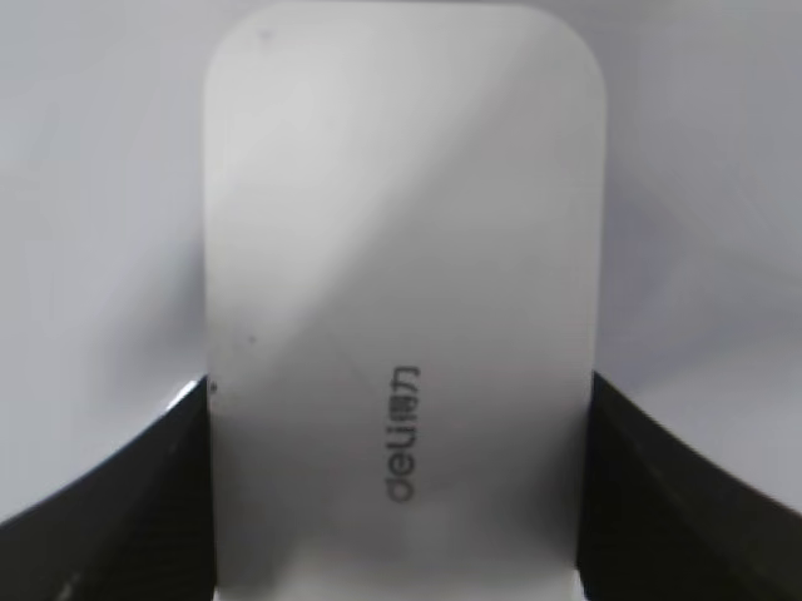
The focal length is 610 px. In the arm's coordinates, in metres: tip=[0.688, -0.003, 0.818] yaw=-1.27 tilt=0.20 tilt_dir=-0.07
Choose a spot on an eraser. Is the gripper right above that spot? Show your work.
Eraser: pixel (401, 301)
Going straight down, the gripper lands at: (397, 406)
Offset right in the picture ≈ -0.001 m
Offset up in the picture ≈ 0.027 m
Picture right, in the arm's axes = (cos(yaw), sin(yaw)) = (cos(-1.27), sin(-1.27)) = (0.296, -0.955)
Picture up, in the arm's axes = (-sin(yaw), cos(yaw)) = (0.955, 0.296)
Move = offset right × picture right + offset up × picture up = -0.001 × (0.296, -0.955) + 0.027 × (0.955, 0.296) = (0.025, 0.009) m
Goal = tip + move = (0.688, -0.003) + (0.025, 0.009) = (0.713, 0.006) m
Length of the move = √(0.025² + 0.009²) = 0.027 m
Lined up (within 0.02 m)? 0.027 ≥ 0.02, so no
